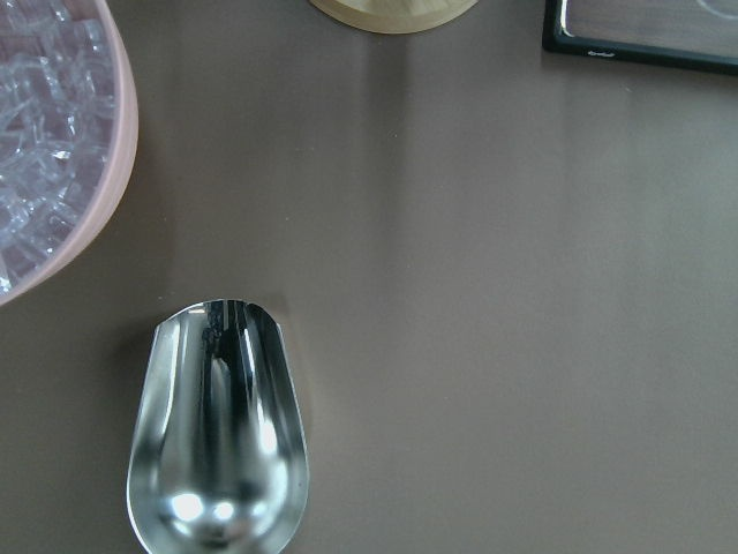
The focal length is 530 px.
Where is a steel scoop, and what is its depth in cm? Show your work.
Pixel: (219, 466)
Endpoints: (136, 427), (301, 427)
Apparent span = 301 − 136 = 165 px
Physical span ≈ 8.8 cm
Distance = focal length × physical span / apparent span = 530 × 8.8 / 165 = 28.3 cm
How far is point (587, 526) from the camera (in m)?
0.335
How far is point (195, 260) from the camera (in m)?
0.315
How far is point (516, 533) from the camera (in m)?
0.332
